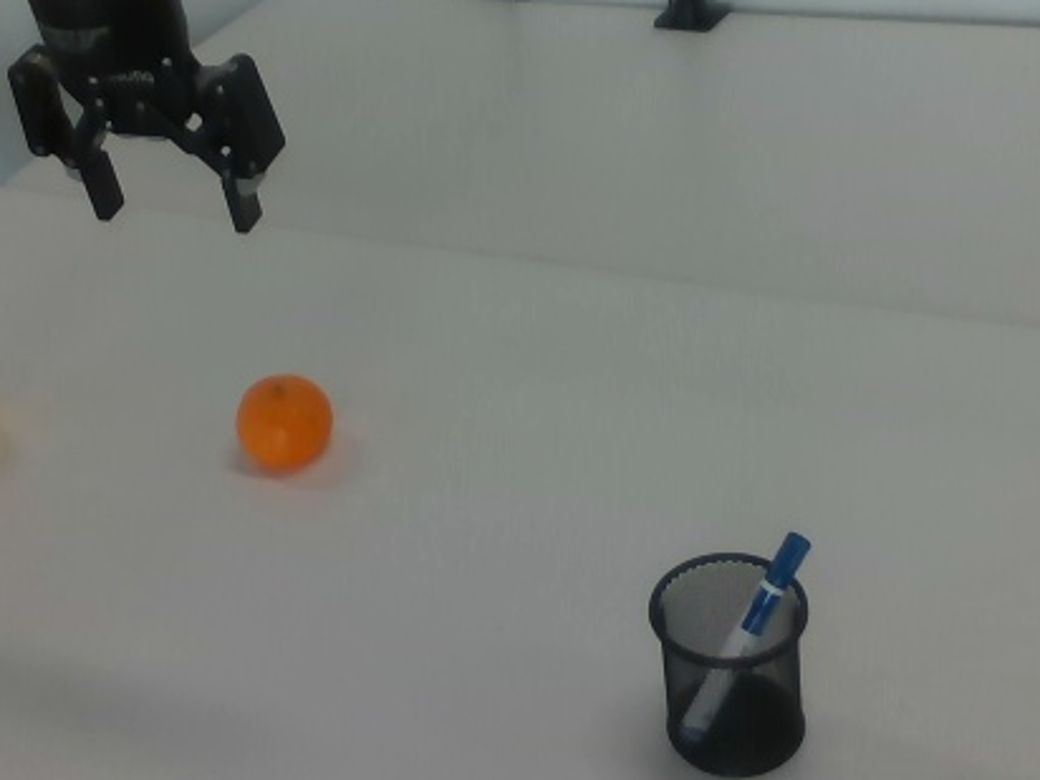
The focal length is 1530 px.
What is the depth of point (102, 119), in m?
0.834
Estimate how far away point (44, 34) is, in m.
0.790
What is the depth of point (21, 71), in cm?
84.1
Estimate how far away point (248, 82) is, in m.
0.814
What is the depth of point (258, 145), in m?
0.823
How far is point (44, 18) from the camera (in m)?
0.779
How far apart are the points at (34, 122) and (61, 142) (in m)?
0.020
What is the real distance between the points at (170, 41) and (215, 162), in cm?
7.2
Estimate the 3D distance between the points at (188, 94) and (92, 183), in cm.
10.4
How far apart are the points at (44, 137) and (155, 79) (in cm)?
9.6
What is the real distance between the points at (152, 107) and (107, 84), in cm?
3.2
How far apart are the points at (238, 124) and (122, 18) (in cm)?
8.1
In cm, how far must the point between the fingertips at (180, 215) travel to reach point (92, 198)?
5.2
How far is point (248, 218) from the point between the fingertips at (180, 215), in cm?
5.2
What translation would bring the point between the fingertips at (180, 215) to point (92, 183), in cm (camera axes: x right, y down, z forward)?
-4.9, -1.8, -1.0
